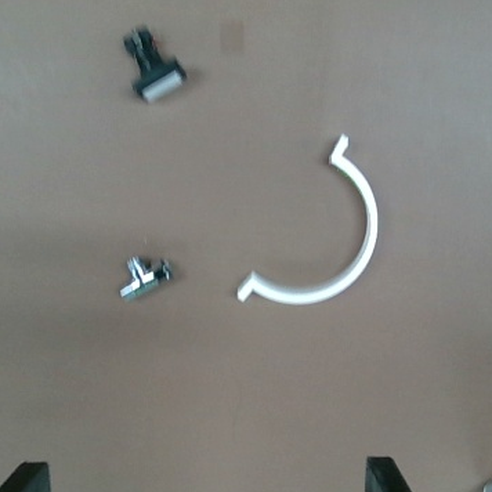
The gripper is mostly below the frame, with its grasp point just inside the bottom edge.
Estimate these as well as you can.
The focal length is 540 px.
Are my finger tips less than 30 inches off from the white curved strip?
Yes.
